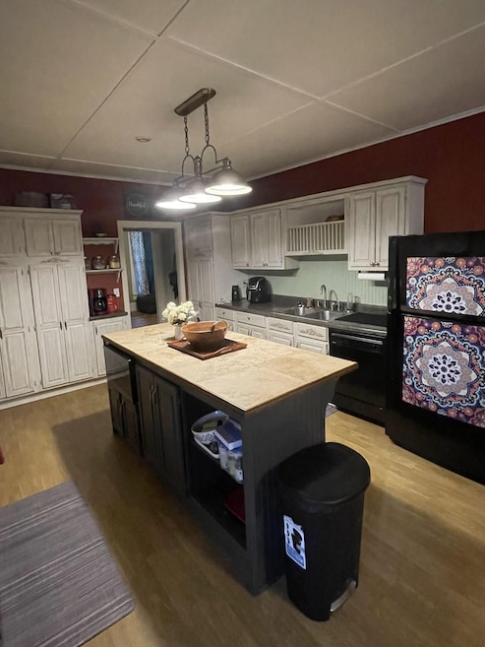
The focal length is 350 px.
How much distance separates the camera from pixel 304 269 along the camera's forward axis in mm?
4321

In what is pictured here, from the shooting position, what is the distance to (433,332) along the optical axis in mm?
2417

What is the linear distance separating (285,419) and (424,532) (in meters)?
1.15

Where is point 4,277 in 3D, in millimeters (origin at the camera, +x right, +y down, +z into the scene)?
(-2523, -513, 3741)

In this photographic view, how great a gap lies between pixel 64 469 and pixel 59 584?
1.08m

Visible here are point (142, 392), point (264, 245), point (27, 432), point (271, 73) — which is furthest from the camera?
point (264, 245)

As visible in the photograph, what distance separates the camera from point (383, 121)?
2778mm

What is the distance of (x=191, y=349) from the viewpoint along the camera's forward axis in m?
2.48

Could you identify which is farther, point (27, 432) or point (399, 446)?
point (27, 432)

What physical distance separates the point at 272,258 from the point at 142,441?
8.52ft

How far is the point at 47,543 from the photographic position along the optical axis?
214 cm

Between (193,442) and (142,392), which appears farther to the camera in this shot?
(142,392)

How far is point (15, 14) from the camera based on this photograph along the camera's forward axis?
56.6 inches

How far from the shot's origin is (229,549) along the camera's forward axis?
6.19 ft

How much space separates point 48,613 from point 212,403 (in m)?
1.23

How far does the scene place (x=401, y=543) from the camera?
1.97 metres

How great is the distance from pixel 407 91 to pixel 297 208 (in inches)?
72.1

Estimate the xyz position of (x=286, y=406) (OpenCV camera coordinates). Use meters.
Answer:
(0.22, 0.39, 1.68)

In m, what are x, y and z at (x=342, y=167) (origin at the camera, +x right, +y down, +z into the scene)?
(1.11, -1.73, 3.66)

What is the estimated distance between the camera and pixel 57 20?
1.48 m

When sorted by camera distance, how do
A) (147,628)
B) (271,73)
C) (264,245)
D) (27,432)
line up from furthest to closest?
(264,245), (27,432), (271,73), (147,628)

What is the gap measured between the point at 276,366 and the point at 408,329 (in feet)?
3.88

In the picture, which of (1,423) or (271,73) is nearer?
(271,73)
